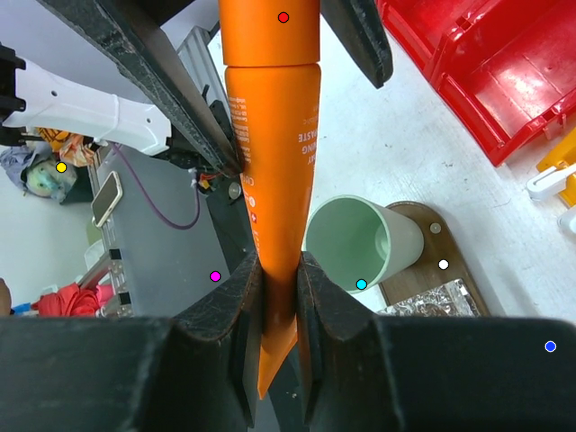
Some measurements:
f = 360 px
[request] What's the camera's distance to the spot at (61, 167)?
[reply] 2267 mm
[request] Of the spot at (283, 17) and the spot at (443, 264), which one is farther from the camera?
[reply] the spot at (443, 264)
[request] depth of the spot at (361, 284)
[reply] 318 mm
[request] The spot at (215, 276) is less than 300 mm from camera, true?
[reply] no
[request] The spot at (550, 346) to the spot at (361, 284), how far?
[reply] 294 mm
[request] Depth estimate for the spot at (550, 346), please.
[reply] 32 mm
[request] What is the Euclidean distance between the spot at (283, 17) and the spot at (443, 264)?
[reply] 357 mm
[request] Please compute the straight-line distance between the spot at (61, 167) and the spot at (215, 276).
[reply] 2114 mm
